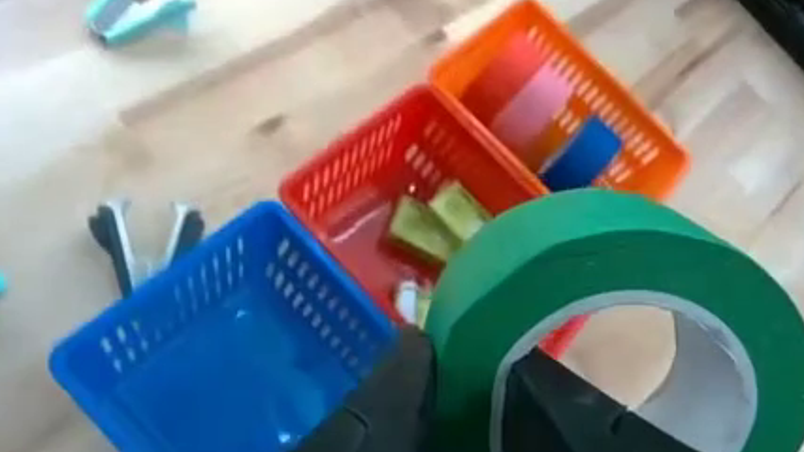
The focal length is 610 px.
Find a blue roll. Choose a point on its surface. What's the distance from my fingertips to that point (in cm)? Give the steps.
Where the fingertips would meet: pixel (464, 360), depth: about 11.0 cm
Blue roll: pixel (582, 149), depth: about 38.0 cm
Ahead = object depth - fingertip depth = 38.0 - 11.0 = 27.0 cm
Right of the fingertips: about 9.9 cm
Down from the fingertips: about -8.4 cm
Total distance = sqrt(ahead^2 + right^2 + down^2) = sqrt(27.0^2 + 9.9^2 + (-8.4)^2) = 30.0 cm
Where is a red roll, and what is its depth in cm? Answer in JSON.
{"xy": [505, 74], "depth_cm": 39.2}
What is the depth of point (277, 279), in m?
0.34
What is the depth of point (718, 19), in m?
0.65
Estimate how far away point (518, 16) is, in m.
0.43
